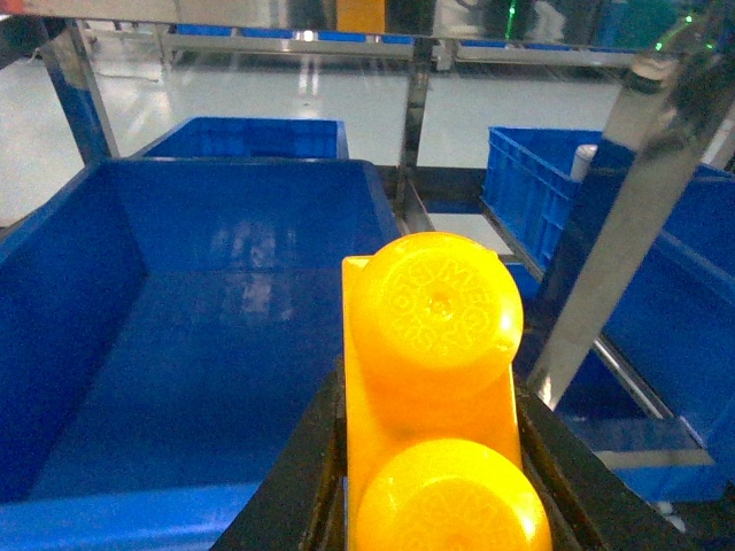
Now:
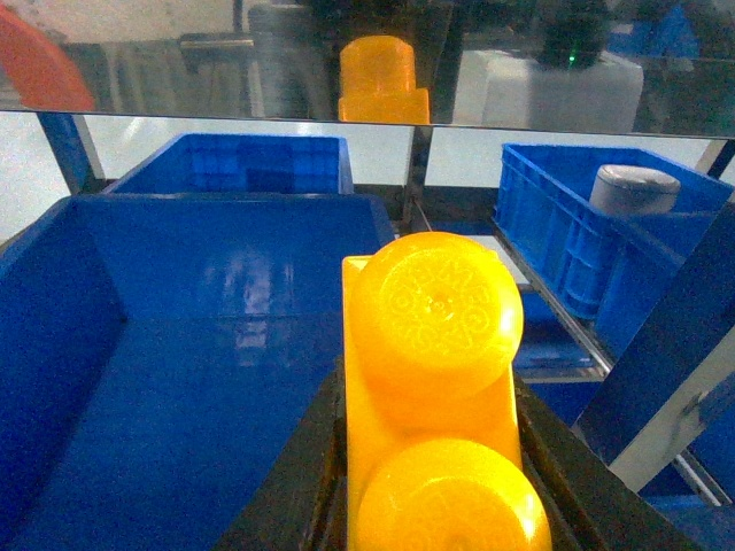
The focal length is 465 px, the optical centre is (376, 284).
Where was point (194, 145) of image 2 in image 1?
[203, 126]
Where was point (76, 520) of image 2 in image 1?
[111, 424]
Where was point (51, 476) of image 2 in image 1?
[88, 392]
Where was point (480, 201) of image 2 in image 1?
[469, 181]
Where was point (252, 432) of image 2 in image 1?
[258, 361]
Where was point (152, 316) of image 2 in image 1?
[168, 271]
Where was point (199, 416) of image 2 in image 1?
[212, 349]
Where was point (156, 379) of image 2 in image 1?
[174, 321]
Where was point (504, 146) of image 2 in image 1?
[491, 128]
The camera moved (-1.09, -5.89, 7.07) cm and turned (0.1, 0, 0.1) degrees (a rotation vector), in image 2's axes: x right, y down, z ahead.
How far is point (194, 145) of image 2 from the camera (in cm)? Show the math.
Same point in image 1: (203, 126)
Lens distortion: small
Corrected for the turn = (203, 126) rotated by (-0.1, 0, -0.1) degrees = (203, 127)
Disparity in y = 127 - 145 = -18 px
Pixels from centre = 127 - 284 = -157 px
Depth = (focal length * move down - pixels from centre * move ahead) / disparity = (465 * (-5.89) - (-157) * 7.07) / (-18) = (-2738.85 - (-1109.99)) / (-18) = -1628.86 / (-18) = 90.5 cm
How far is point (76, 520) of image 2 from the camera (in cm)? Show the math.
Same point in image 1: (111, 424)
Lens distortion: small
Corrected for the turn = (111, 424) rotated by (-0.1, 0, -0.1) degrees = (111, 425)
Disparity in y = 425 - 520 = -95 px
Pixels from centre = 425 - 284 = 141 px
Depth = (focal length * move down - pixels from centre * move ahead) / disparity = (465 * (-5.89) - 141 * 7.07) / (-95) = (-2738.85 - 996.87) / (-95) = -3735.72 / (-95) = 39.3 cm
